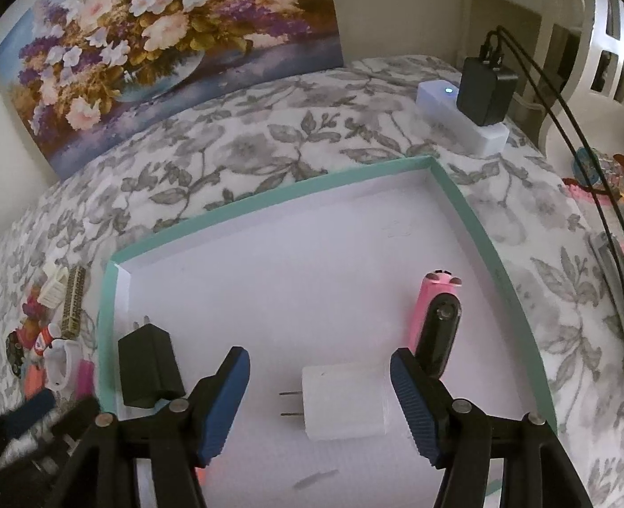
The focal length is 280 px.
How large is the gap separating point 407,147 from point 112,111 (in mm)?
459

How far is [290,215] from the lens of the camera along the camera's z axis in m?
0.216

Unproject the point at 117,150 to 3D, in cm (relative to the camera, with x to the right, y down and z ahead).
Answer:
(-33.3, -18.6, 36.1)

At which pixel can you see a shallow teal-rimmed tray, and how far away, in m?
(463, 208), 0.174 m

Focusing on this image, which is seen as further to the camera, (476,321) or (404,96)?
(404,96)

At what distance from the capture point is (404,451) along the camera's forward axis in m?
0.125

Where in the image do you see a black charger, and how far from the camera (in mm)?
(149, 371), 144 mm

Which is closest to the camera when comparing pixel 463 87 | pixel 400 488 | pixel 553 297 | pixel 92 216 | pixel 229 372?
pixel 229 372

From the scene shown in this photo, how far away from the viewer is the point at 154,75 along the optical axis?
0.307m

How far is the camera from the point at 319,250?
7.82 inches

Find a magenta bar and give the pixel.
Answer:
[85, 377]

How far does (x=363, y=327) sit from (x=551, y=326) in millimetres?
151

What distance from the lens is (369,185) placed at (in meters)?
0.210

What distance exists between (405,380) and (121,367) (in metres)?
0.182

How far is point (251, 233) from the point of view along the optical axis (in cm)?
21.4

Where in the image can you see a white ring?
[63,362]

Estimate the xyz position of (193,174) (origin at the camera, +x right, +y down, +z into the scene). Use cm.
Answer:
(-12.9, -8.9, 27.2)

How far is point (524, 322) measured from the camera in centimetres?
12.6

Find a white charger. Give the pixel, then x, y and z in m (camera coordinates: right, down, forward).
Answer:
(343,402), at (0.016, 0.074, 0.123)

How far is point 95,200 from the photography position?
30.1 centimetres

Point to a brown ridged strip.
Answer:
(74, 301)

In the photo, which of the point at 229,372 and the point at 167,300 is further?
the point at 167,300

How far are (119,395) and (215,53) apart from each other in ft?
1.425
